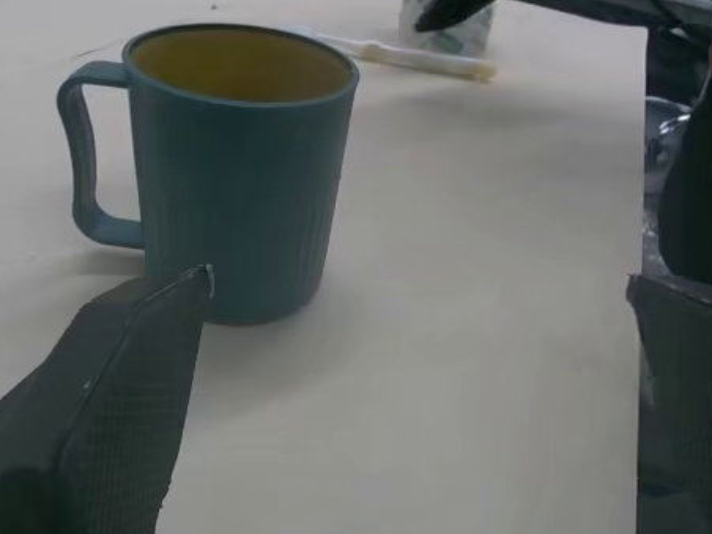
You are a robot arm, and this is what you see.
The camera sees the point at column 139, row 370 at a depth of 7 cm.
The straight-line distance between the point at column 5, row 287 and the point at column 348, row 415 is 14 cm.
Of the pair the point at column 640, row 185 and the point at column 5, row 287, the one farther out is the point at column 640, row 185.
